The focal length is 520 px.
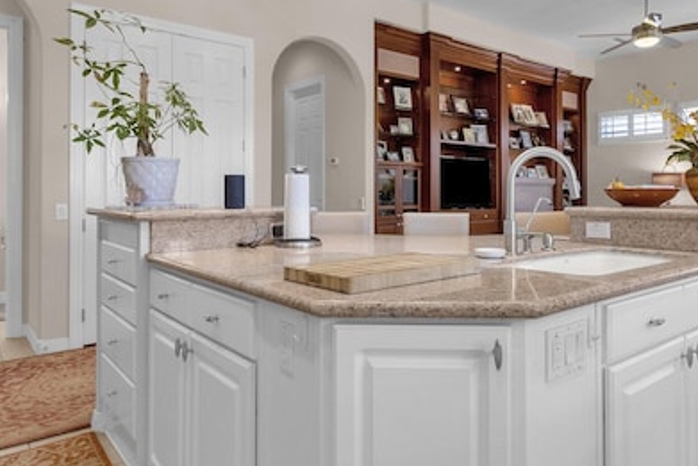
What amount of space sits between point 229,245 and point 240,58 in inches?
103

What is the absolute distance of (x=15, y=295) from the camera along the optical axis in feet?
14.2

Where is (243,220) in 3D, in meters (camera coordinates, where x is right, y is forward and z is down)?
(-0.44, 2.38, -0.06)

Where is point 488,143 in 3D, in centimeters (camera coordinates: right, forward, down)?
(178, 640, -113)

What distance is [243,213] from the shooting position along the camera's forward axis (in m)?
2.36

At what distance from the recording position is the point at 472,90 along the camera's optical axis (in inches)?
262

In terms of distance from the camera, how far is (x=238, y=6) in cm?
438

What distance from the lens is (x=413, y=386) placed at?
3.81ft

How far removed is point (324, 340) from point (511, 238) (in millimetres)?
968

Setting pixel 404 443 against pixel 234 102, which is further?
pixel 234 102

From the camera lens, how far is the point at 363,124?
5272 millimetres

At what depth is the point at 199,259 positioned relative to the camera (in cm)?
193

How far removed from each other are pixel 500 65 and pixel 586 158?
251 centimetres

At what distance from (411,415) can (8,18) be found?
4.17m

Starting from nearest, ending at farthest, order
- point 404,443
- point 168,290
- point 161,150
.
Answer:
point 404,443
point 168,290
point 161,150

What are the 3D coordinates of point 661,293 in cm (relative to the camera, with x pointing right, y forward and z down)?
(91, 145, 18)

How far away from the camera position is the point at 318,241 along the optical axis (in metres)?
2.35

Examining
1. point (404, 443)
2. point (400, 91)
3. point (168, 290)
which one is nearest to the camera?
point (404, 443)

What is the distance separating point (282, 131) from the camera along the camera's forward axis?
6.51m

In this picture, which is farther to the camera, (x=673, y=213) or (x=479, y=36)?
(x=479, y=36)

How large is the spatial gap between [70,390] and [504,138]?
511 cm

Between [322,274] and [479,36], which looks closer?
[322,274]

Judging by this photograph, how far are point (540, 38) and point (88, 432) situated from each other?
6.53 m
